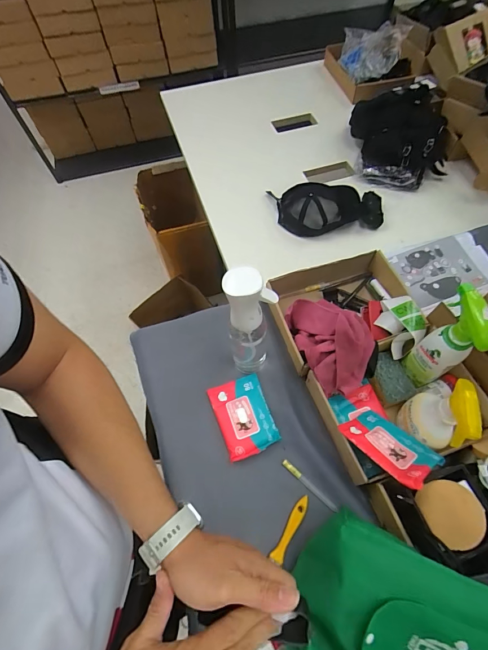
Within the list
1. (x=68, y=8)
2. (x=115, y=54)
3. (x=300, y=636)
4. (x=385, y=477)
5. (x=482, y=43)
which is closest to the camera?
(x=300, y=636)

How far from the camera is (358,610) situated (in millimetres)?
386

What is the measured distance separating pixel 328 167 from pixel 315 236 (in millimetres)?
331

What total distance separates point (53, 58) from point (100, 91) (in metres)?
0.235

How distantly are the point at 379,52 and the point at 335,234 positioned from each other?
87.9 cm

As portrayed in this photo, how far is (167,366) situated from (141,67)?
5.780ft

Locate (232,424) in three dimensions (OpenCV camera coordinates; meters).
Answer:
(-0.022, 0.187, 0.607)

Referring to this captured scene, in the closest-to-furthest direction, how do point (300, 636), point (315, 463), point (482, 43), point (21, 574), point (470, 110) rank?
point (21, 574) < point (300, 636) < point (315, 463) < point (470, 110) < point (482, 43)

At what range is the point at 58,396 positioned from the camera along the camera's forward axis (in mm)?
332

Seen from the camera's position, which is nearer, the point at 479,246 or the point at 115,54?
the point at 479,246

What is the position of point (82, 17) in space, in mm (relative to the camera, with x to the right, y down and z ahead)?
(-703, -1342, 1460)

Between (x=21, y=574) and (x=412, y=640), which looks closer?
(x=21, y=574)

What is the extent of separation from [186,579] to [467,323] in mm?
491

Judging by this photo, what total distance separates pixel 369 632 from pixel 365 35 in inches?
66.86

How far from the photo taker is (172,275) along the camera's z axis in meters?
1.426

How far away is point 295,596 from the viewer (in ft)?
0.947

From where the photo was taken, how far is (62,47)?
5.076 feet

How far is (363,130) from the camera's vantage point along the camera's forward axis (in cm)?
102.0

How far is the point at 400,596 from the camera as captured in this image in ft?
1.230

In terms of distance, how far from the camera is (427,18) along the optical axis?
130.6 cm

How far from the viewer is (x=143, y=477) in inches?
13.15

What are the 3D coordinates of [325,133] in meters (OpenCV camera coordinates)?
(0.281, -0.657, 1.123)

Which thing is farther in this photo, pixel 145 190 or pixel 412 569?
pixel 145 190
